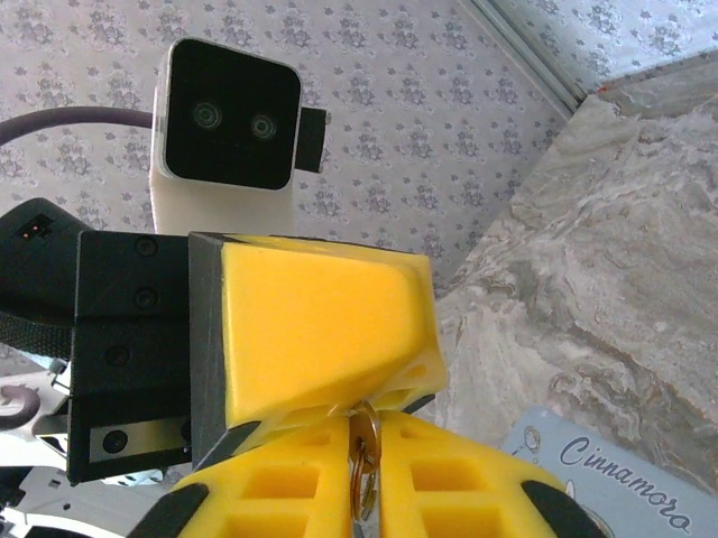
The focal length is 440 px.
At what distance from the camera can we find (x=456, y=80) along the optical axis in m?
0.73

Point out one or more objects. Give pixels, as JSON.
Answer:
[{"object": "key", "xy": [360, 471]}]

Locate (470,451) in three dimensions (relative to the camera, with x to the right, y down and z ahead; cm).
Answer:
(1.8, 3.0, 7.3)

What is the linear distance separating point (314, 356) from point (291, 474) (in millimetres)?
20

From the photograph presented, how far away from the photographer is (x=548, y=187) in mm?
648

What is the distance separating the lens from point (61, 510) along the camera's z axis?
36.9 centimetres

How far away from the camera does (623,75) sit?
0.66m

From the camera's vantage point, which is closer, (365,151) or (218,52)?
(218,52)

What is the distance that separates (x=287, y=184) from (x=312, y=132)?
22mm

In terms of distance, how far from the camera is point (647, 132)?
1.769ft

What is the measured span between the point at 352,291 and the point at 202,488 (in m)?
0.04

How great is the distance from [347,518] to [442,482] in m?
0.02

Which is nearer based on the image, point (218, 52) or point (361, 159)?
point (218, 52)

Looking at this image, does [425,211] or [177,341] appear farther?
[425,211]

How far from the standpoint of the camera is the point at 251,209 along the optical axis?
15.0 centimetres

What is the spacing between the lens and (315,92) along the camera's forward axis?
2.225ft

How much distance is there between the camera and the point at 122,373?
11.5 cm

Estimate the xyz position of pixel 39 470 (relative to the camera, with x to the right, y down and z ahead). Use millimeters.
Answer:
(-278, 174, 376)
